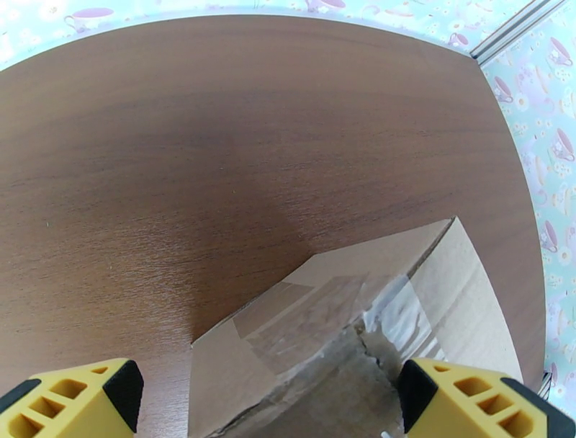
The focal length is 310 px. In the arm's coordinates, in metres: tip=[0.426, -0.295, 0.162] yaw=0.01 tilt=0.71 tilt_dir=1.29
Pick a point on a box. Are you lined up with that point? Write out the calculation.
Box: pixel (304, 362)
Where the gripper would land, going straight down: (280, 375)
Offset right in the image ≈ 0.004 m
Offset up in the image ≈ 0.007 m
Image right, in the arm's axes = (cos(yaw), sin(yaw)) = (cos(0.01), sin(0.01)) = (1.000, 0.010)
Image up, in the arm's axes = (-sin(yaw), cos(yaw)) = (-0.010, 1.000)
Move = offset right × image right + offset up × image up = 0.004 × (1.000, 0.010) + 0.007 × (-0.010, 1.000) = (0.004, 0.007) m
Target = tip + move = (0.426, -0.295) + (0.004, 0.007) = (0.430, -0.288) m
Distance to move = √(0.004² + 0.007²) = 0.008 m
Lined up (within 0.02 m)? 0.008 < 0.02, so yes
